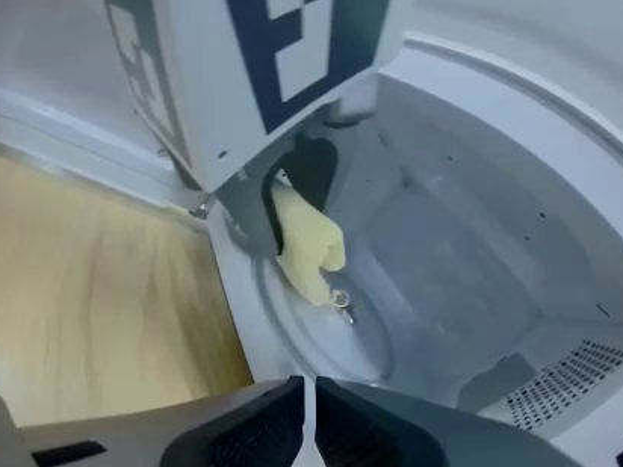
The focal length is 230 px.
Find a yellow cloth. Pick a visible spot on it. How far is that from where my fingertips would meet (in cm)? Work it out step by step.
Where the fingertips would meet: pixel (293, 371), depth ≈ 10.7 cm
Yellow cloth: pixel (313, 247), depth ≈ 15.7 cm
Forward = object depth - fingertip depth = 15.7 - 10.7 = 5.0 cm
Right of the fingertips ≈ 1.1 cm
Down from the fingertips ≈ -6.5 cm
Total distance = sqrt(forward^2 + right^2 + down^2) = sqrt(5.0^2 + 1.1^2 + (-6.5)^2) = 8.3 cm
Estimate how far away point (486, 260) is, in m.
0.271
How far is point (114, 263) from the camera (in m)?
0.148
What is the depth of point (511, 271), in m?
0.234
